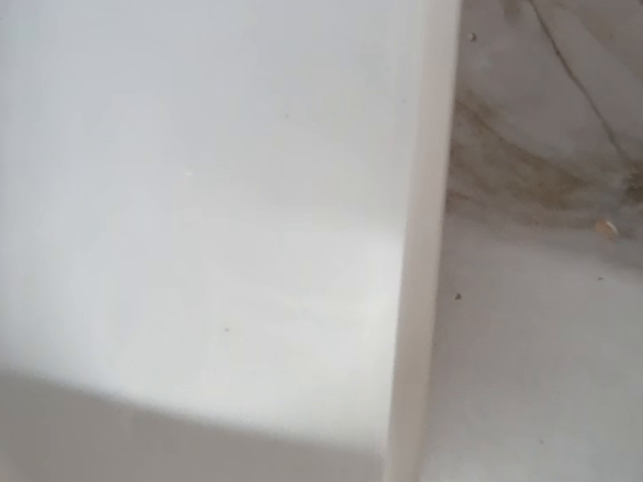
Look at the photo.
Input: Which of these is closer to the viewer: the spot at column 501, row 428 or the white box located at column 60, row 124?
Output: the spot at column 501, row 428
Input: Could you estimate how far the spot at column 528, row 52 is from the camera in m?
Output: 0.147 meters
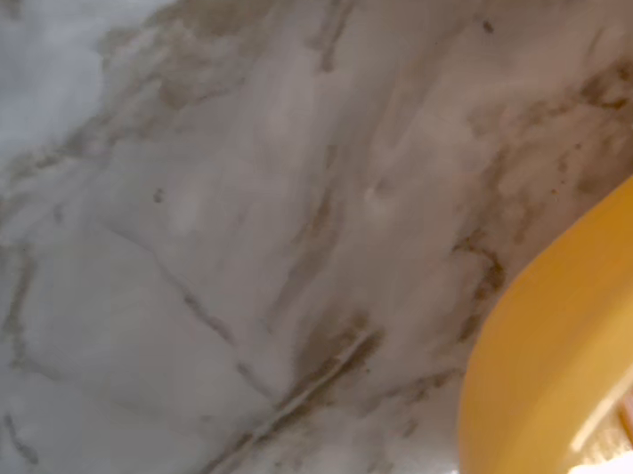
Input: Could you estimate how far the spot at column 263, row 371 is from the camera in m?
Output: 0.115 meters
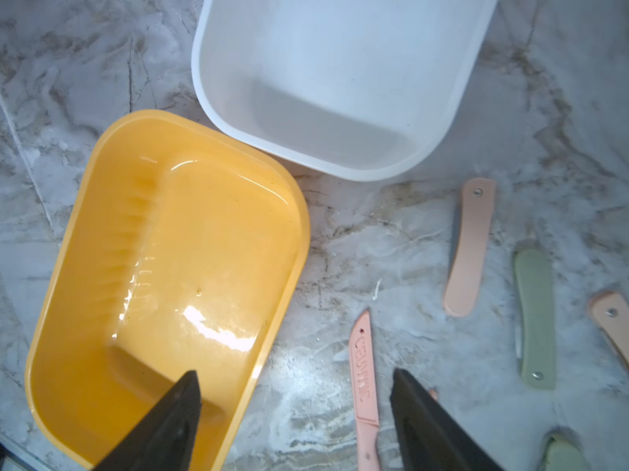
Input: Could you estimate how far the lettered pink knife located at column 365, row 367 is from the camera in m?
Output: 0.223 meters
